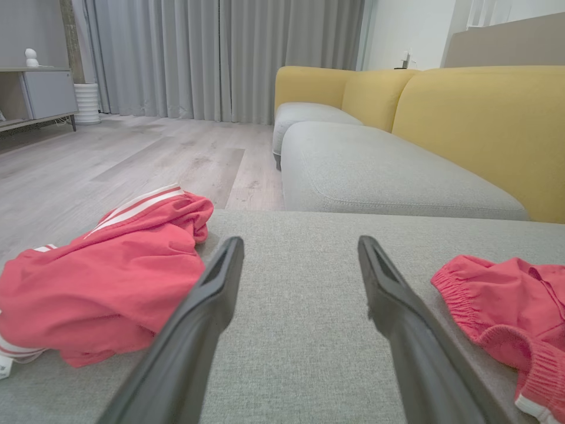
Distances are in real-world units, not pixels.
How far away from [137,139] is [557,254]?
9.064 feet

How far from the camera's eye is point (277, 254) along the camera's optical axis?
33.1 centimetres

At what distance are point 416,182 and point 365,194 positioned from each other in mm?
161

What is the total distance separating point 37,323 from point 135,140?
260.4 centimetres

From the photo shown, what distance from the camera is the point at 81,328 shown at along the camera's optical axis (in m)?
0.180

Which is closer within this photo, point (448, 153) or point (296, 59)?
point (448, 153)

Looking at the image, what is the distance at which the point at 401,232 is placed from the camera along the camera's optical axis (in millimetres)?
394

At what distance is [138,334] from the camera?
0.190 meters

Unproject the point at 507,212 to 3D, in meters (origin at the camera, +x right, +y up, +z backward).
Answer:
(0.550, -0.001, -0.660)

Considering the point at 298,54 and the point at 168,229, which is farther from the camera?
the point at 298,54

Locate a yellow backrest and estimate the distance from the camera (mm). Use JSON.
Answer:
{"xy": [541, 129], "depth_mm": 695}

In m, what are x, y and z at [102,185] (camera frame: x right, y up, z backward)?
(-0.928, 0.138, -1.530)

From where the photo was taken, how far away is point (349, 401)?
7.08 inches

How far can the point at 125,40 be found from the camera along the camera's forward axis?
3.311 metres

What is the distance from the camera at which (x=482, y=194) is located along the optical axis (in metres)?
0.685

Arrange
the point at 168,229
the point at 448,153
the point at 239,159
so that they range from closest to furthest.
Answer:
1. the point at 168,229
2. the point at 448,153
3. the point at 239,159

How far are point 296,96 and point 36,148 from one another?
217.6cm

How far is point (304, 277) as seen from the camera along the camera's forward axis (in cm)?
29.1
